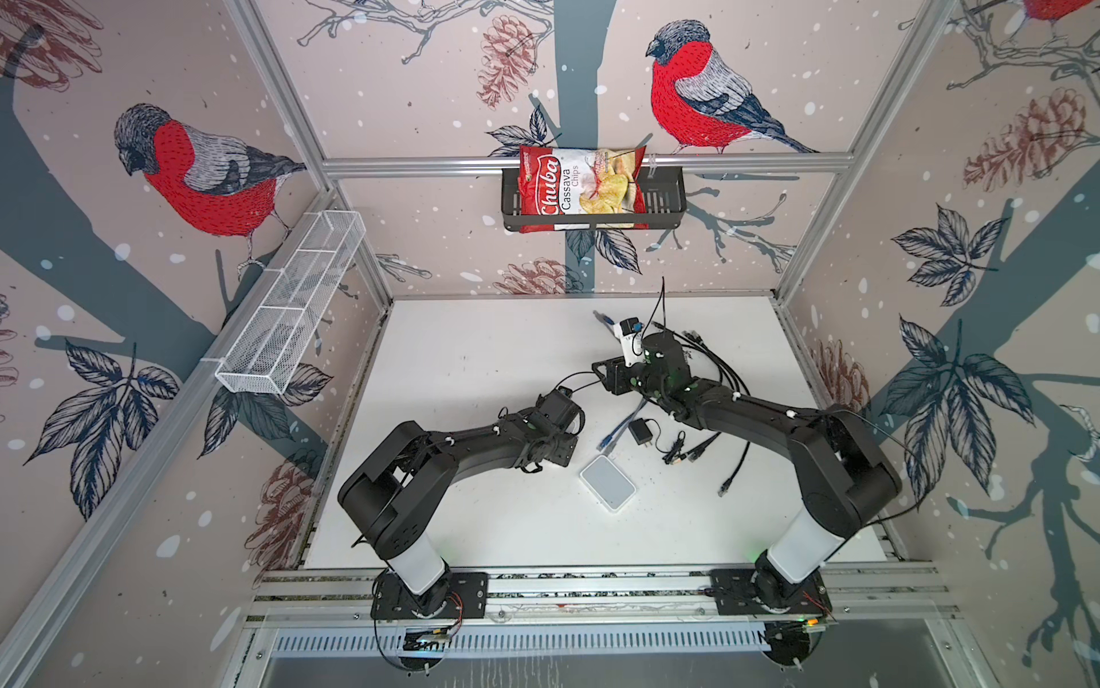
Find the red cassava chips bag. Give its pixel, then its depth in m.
(552, 179), 0.907 m
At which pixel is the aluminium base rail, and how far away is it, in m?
(919, 591), 0.758 m
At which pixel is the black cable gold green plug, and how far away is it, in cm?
(688, 335), 114.2 cm
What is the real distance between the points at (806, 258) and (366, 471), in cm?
120.2
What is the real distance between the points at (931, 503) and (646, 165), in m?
0.866
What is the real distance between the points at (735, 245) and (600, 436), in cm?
66.6
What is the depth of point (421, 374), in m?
1.077
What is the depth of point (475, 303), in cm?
128.2
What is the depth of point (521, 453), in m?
0.637
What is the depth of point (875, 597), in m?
0.742
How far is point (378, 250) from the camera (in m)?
1.168
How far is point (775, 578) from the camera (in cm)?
65.1
